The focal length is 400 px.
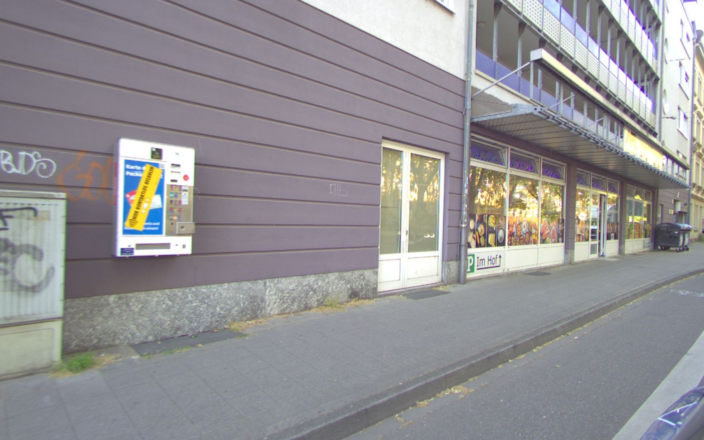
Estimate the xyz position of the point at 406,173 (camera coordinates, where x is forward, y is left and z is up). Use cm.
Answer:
(694, -94, 77)

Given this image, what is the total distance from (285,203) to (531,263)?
795 cm

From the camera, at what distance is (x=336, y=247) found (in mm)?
5714

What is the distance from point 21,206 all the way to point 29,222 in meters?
0.13

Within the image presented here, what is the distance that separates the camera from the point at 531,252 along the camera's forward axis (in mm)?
10661

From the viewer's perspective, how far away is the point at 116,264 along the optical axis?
3.77 metres

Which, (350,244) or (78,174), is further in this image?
(350,244)

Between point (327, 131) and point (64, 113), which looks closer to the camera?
point (64, 113)

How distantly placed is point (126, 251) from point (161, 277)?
566mm

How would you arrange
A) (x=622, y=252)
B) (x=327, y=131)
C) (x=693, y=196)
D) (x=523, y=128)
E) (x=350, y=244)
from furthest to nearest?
(x=693, y=196) → (x=622, y=252) → (x=523, y=128) → (x=350, y=244) → (x=327, y=131)

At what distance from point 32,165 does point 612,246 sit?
17.9 m

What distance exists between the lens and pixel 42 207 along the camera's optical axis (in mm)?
3103

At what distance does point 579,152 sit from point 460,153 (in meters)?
6.11

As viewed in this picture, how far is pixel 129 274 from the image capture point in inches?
151

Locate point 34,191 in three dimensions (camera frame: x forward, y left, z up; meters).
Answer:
(3.07, 2.44, 0.21)

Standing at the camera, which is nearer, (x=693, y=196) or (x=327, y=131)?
(x=327, y=131)

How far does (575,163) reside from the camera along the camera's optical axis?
12483mm

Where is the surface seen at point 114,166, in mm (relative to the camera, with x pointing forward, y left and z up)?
(3726, 2210, 481)

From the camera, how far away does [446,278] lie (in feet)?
25.4

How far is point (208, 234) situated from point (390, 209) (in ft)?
10.7

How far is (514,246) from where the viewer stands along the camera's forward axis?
32.6 ft

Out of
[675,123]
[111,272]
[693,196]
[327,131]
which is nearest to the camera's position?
[111,272]

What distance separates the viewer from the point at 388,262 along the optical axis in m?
6.71
